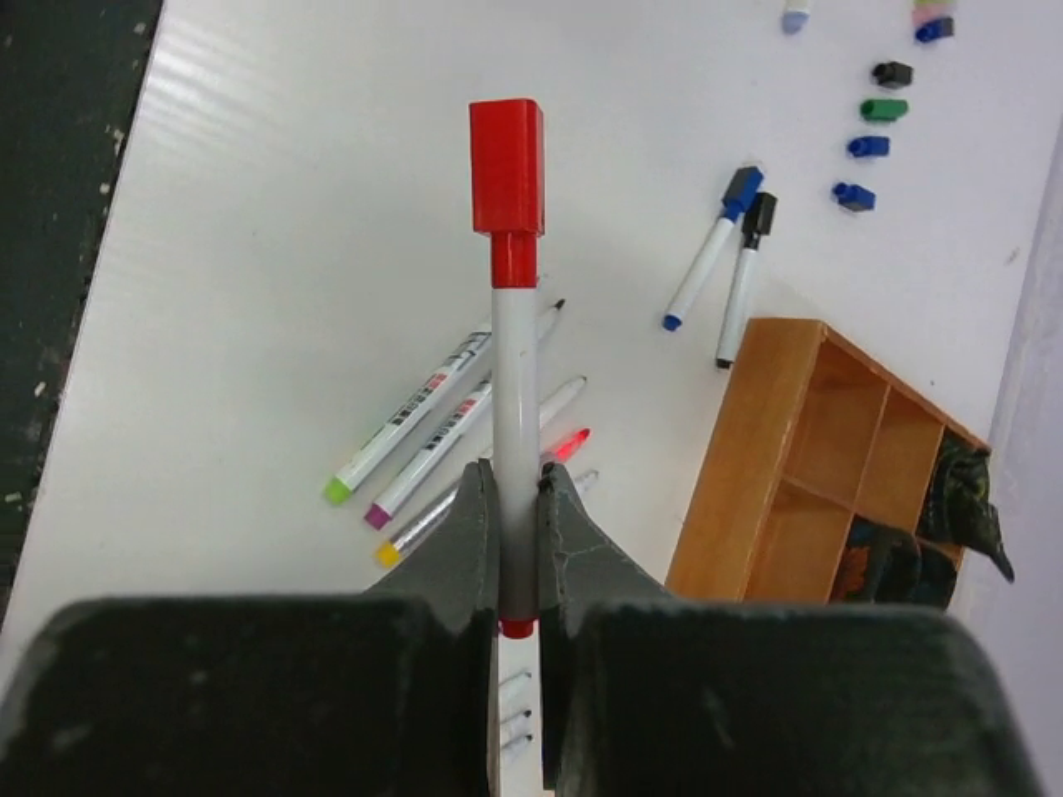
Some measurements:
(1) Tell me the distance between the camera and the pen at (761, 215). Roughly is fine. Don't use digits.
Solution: three hundred seventy millimetres
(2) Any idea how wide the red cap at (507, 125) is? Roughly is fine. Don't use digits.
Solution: thirteen millimetres
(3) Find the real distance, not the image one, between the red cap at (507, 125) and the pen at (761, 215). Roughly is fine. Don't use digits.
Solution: two hundred ninety-four millimetres
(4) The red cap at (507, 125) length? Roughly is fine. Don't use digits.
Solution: thirty-three millimetres
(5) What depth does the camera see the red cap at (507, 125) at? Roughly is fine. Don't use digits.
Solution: one hundred sixteen millimetres
